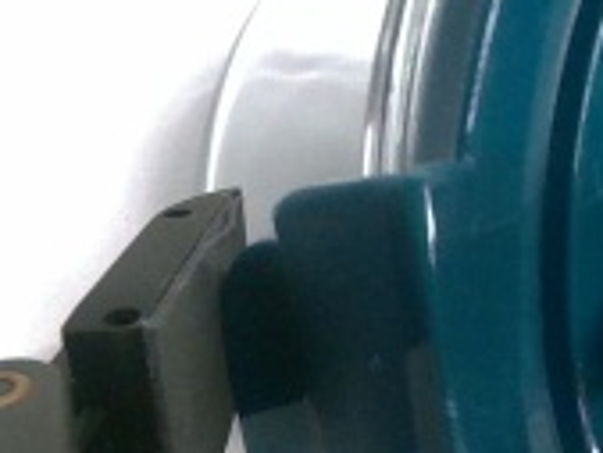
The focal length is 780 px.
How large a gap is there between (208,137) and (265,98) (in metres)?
0.015

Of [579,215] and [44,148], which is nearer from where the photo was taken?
[579,215]

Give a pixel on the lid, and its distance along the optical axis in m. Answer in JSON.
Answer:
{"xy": [583, 197], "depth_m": 0.089}

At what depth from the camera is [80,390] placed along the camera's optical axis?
7.8 centimetres

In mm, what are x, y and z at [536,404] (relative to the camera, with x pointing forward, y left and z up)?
(89, -28, -21)

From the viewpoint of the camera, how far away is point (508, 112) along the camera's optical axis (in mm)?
84

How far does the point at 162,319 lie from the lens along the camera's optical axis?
0.077 meters

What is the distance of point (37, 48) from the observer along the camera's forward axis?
5.46 inches

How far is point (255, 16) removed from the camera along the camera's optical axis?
17.3 cm

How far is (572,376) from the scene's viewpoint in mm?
91

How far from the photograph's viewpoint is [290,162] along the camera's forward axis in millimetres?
154

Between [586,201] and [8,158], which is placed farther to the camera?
[8,158]

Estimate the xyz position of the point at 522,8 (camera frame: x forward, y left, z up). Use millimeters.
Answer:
(84, -25, 24)

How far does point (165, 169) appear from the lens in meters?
0.149

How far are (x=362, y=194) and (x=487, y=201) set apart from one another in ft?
0.045

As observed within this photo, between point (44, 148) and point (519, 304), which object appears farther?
point (44, 148)

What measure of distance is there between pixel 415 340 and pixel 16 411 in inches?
1.49

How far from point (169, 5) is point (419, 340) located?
0.104 metres
